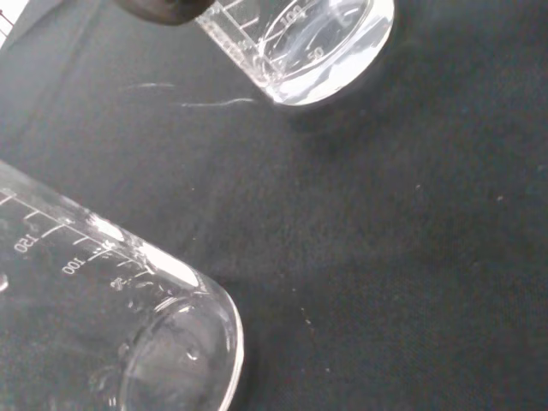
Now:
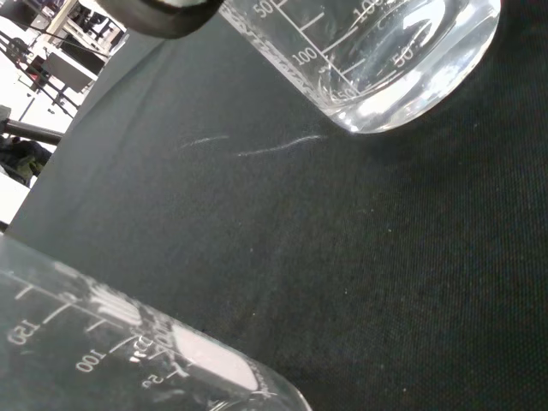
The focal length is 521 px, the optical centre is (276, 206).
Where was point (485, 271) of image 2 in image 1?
[352, 216]
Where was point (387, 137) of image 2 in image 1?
[302, 110]
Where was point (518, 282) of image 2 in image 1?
[370, 225]
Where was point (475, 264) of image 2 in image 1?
[347, 211]
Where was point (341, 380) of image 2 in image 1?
[254, 285]
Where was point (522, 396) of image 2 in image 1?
[361, 293]
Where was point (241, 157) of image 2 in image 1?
[185, 108]
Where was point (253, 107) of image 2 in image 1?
[197, 62]
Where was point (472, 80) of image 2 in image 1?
[365, 75]
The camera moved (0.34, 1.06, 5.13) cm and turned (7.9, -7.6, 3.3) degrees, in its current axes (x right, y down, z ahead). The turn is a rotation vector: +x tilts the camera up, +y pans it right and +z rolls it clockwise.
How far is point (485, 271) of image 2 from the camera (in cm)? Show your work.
In image 1: (352, 216)
Lens distortion: small
Without the rotation = (352, 216) rotated by (-7.9, 7.6, -3.3) degrees = (428, 283)
Disparity in x = 428 − 485 = -57 px
Pixels from centre = 428 − 276 = 152 px
Depth = (focal length × move right − pixels from centre × move ahead) / disparity = (521 × 0.34 − 152 × 5.13) / (-57) = (177.14 − 779.76) / (-57) = -602.62 / (-57) = 10.6 cm
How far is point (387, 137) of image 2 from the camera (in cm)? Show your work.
In image 1: (302, 110)
Lens distortion: small
Without the rotation = (302, 110) rotated by (-7.9, 7.6, -3.3) degrees = (368, 179)
Disparity in y = 179 − 137 = 42 px
Pixels from centre = 179 − 206 = -27 px
Depth = (focal length × move down − pixels from centre × move ahead) / disparity = (521 × 1.06 − (-27) × 5.13) / 42 = (552.26 − (-138.51)) / 42 = 690.77 / 42 = 16.4 cm
